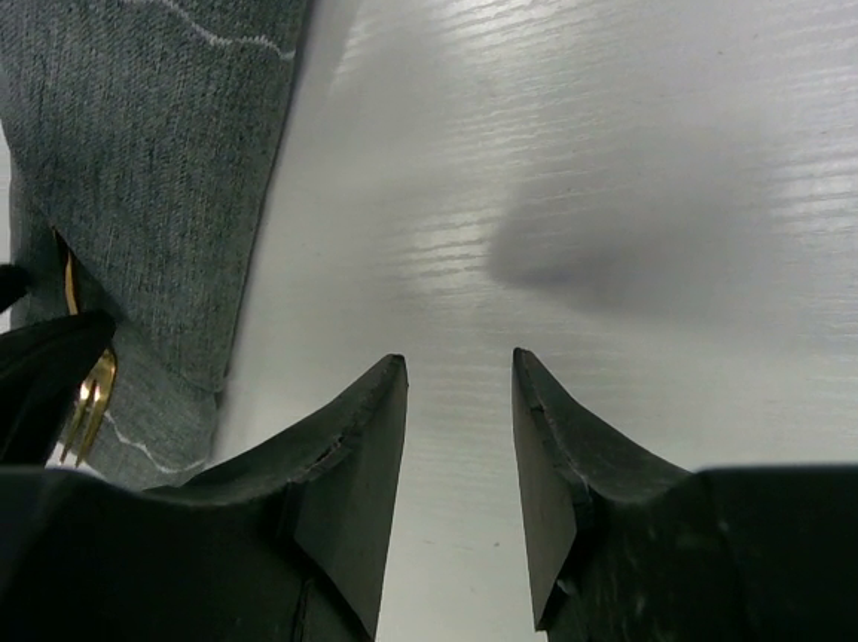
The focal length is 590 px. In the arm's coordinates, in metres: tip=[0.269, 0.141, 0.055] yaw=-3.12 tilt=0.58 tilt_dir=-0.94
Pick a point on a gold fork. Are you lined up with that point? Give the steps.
Gold fork: at (94, 396)
Going straight down, the gripper lands at: (497, 315)
Error right in the picture ≈ -0.157 m
Error up in the picture ≈ -0.049 m
Picture right, in the arm's axes = (cos(yaw), sin(yaw)) = (cos(-3.12), sin(-3.12)) = (-1.000, -0.022)
Picture up, in the arm's axes = (-sin(yaw), cos(yaw)) = (0.022, -1.000)
Move = error right · picture right + error up · picture up = -0.157 · (-1.000, -0.022) + (-0.049) · (0.022, -1.000) = (0.156, 0.052) m
Goal = tip + move = (0.269, 0.141) + (0.156, 0.052) = (0.425, 0.193) m
Distance to move = √(0.156² + 0.052²) = 0.164 m
Lined up (within 0.02 m)? 0.164 ≥ 0.02, so no
